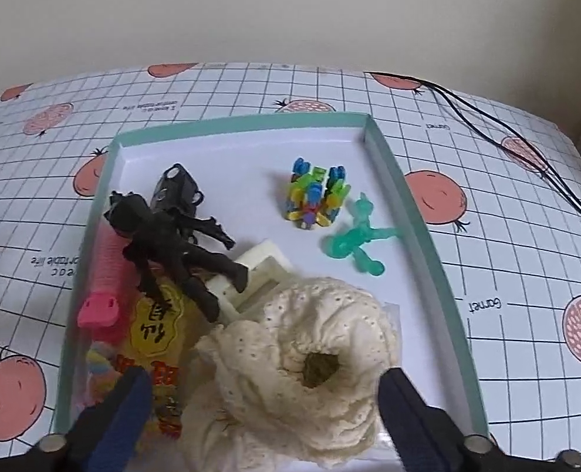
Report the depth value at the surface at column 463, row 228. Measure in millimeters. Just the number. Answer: 275
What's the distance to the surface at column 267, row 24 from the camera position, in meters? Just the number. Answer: 0.427
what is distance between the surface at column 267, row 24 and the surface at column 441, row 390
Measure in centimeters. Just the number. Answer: 45.9
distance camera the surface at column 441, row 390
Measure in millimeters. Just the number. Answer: 193
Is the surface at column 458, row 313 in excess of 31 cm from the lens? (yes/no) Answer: no
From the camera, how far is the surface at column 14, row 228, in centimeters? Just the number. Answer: 26.1
